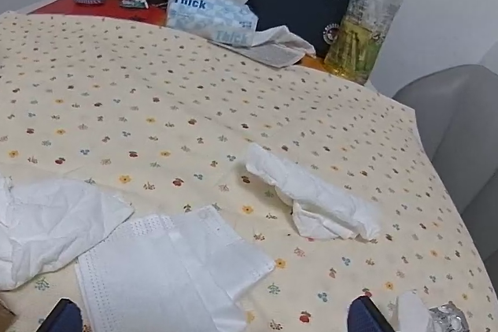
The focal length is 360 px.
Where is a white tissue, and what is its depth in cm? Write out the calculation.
Position in the image: (327, 211)
Endpoints: (296, 226), (320, 178)
Apparent span = √((320 − 296)² + (226 − 178)²) = 54 px
Physical span ≈ 3.9 cm
Distance = focal length × physical span / apparent span = 360 × 3.9 / 54 = 26.0 cm
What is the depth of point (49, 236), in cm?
17.5
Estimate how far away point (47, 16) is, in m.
0.47
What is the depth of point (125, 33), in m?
0.46
